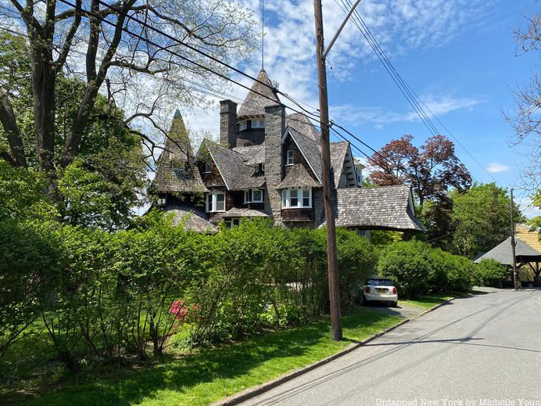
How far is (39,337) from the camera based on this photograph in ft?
20.3

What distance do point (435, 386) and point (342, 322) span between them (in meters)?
6.31

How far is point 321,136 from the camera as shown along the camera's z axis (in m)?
11.2

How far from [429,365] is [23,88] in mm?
18635

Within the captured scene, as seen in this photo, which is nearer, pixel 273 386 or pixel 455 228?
pixel 273 386

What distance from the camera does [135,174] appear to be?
57.6ft

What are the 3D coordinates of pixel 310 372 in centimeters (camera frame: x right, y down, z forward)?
(83, 349, 818)

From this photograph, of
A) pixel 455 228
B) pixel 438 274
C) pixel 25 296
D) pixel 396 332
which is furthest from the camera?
pixel 455 228

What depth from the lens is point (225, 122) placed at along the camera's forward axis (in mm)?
41273

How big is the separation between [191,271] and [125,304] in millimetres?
1307

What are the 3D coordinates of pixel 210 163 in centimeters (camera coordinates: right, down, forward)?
(-535, -350, 3560)

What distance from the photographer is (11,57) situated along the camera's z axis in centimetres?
1559

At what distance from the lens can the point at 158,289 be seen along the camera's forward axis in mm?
7371

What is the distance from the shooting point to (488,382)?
718 centimetres

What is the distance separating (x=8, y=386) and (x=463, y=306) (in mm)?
21787

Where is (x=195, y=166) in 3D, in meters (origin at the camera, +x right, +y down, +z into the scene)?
(-6.60, -3.25, 35.13)

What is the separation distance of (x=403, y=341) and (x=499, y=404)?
530 centimetres

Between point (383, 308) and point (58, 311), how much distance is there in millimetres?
15054

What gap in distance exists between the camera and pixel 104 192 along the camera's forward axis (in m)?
15.2

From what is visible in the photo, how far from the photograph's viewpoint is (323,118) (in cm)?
1124

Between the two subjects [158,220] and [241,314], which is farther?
[241,314]

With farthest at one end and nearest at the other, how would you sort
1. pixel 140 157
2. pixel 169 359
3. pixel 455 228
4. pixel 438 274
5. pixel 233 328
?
pixel 455 228 > pixel 438 274 > pixel 140 157 > pixel 233 328 > pixel 169 359
